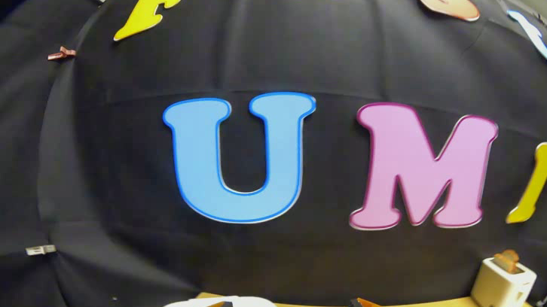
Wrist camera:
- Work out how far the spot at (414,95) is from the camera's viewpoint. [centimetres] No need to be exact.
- The camera is 43 centimetres from the spot at (414,95).
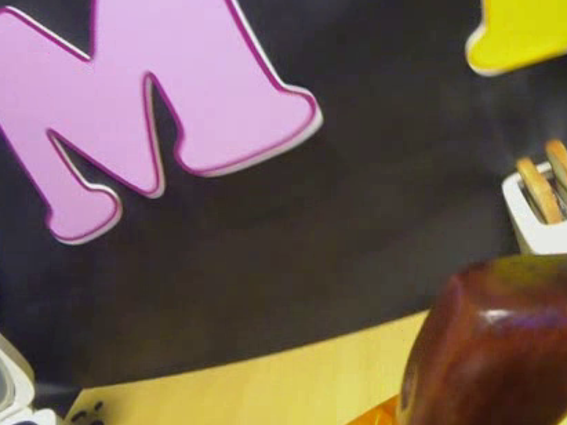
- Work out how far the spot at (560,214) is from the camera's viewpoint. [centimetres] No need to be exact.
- The camera is 37 centimetres from the spot at (560,214).
